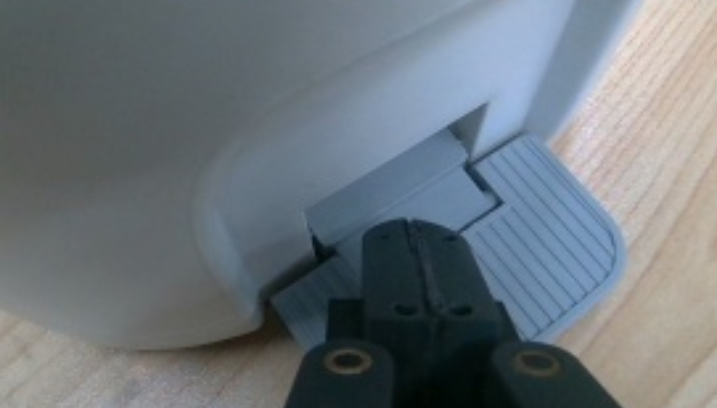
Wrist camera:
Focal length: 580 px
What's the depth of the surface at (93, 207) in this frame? The camera is 63 mm from the surface at (93, 207).
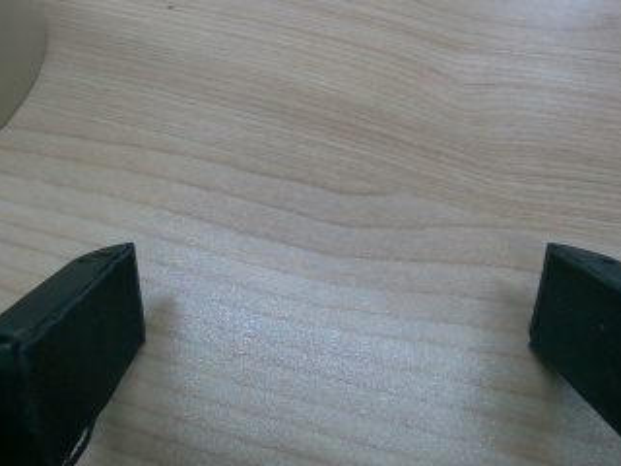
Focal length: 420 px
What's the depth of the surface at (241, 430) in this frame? The camera is 89 mm from the surface at (241, 430).
